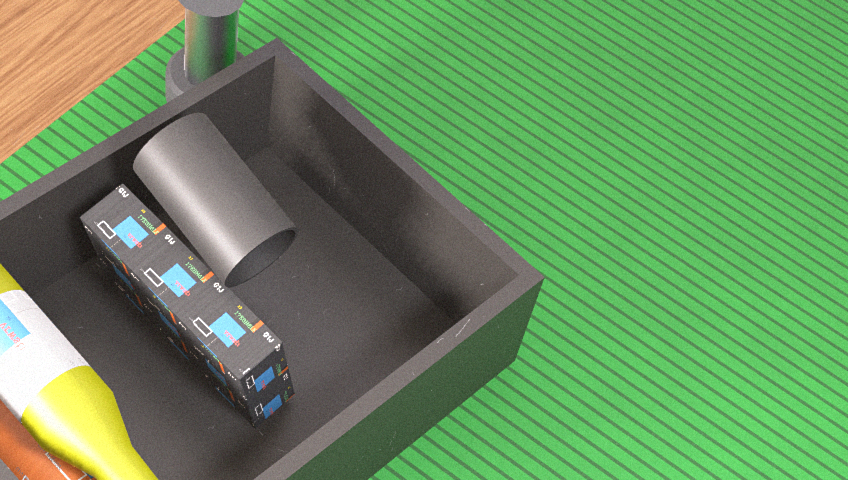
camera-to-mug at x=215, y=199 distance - 110.1 cm
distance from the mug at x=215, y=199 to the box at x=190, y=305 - 8.0 cm
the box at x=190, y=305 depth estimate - 112.0 cm
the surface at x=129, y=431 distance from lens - 116.7 cm
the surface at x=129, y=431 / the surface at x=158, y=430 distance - 2.1 cm
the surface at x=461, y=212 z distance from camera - 118.2 cm
